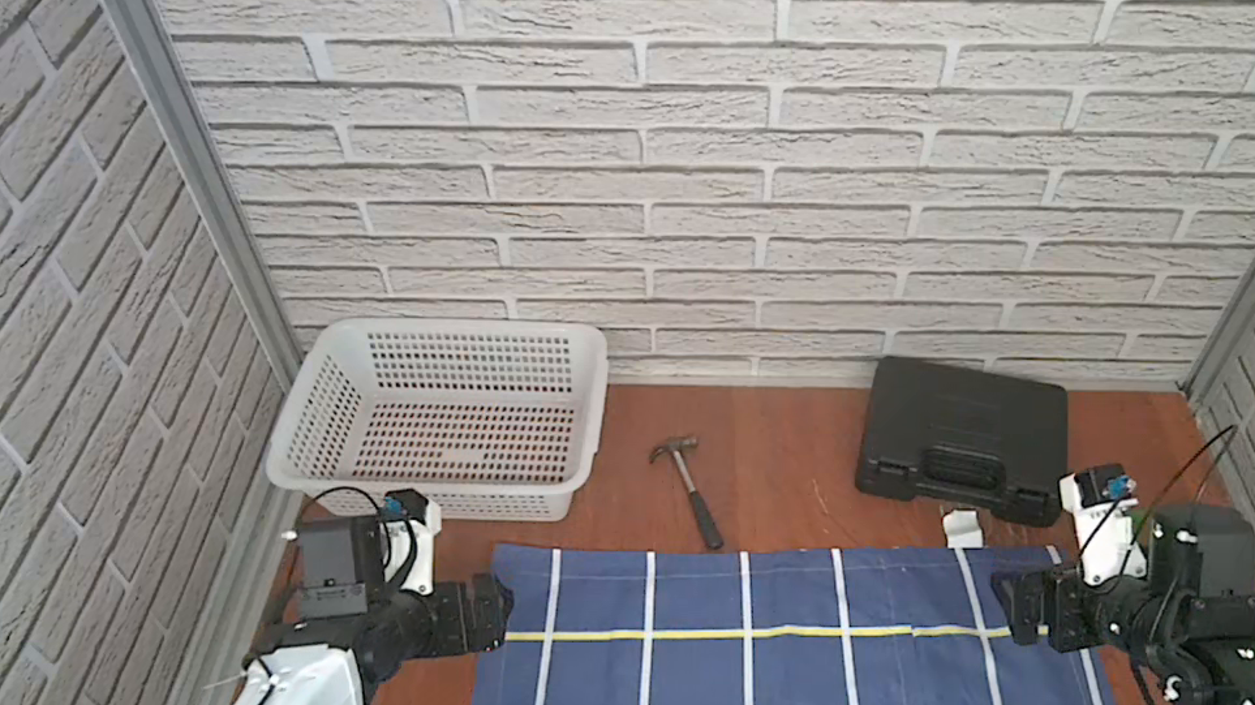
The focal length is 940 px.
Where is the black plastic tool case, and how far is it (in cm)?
(941, 435), 112.2 cm
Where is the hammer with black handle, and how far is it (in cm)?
(678, 447), 115.0 cm
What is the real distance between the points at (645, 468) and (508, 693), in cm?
32.6
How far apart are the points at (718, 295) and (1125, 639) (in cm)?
64.7
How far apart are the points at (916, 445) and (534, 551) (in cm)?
45.4
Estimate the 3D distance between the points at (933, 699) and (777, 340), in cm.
50.3
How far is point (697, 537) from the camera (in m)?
1.077
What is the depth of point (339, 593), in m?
0.695
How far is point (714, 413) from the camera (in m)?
1.205
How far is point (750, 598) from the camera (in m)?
1.027
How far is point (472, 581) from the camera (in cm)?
82.9
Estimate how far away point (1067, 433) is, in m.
1.119
